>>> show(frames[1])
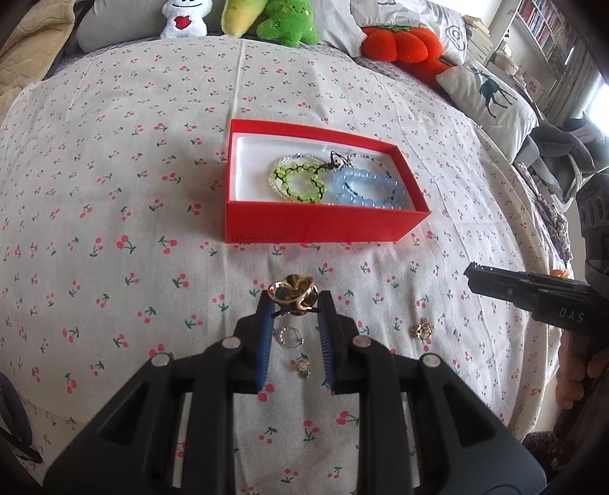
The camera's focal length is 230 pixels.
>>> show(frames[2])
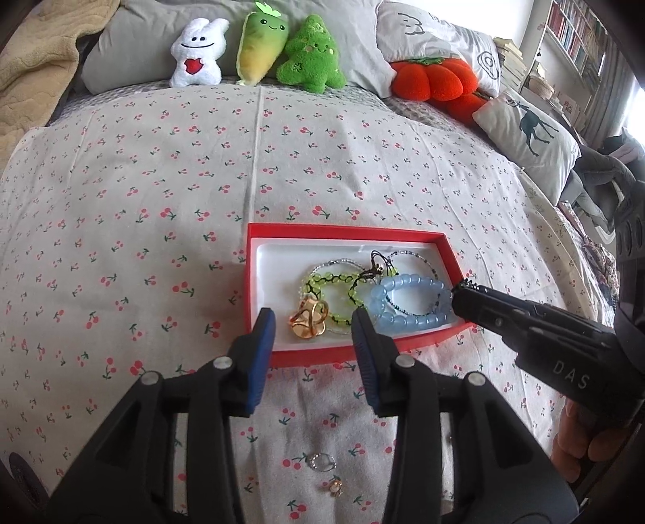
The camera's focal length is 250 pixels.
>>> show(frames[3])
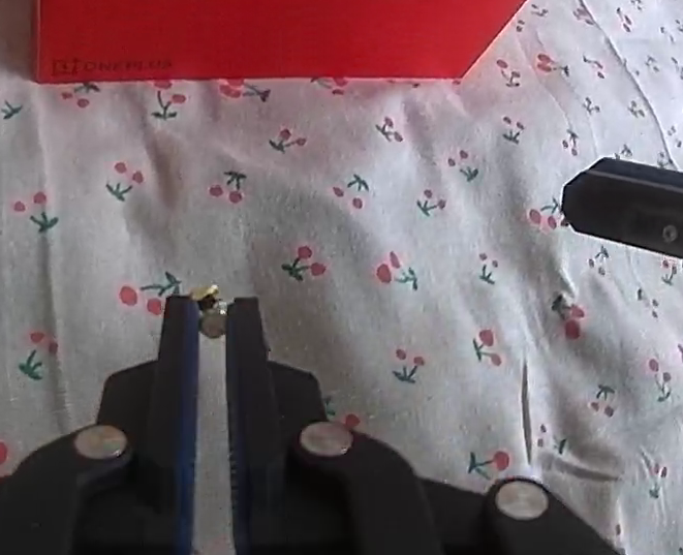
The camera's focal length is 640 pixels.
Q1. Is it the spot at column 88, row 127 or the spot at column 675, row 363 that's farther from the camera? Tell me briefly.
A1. Probably the spot at column 675, row 363.

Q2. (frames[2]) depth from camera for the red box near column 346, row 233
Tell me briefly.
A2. Depth: 19.3 centimetres.

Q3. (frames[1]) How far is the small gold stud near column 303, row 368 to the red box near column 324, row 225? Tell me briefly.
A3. Around 11.0 centimetres, point to point.

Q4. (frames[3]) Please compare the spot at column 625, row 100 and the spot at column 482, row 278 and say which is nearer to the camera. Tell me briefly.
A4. That would be the spot at column 482, row 278.

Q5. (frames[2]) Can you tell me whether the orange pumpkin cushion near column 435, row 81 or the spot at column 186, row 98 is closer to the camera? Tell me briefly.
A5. That would be the spot at column 186, row 98.

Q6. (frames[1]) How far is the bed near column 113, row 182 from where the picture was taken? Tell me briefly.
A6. It's 17.1 centimetres away.

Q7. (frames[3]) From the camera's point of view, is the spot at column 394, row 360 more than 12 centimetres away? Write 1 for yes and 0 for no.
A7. 1

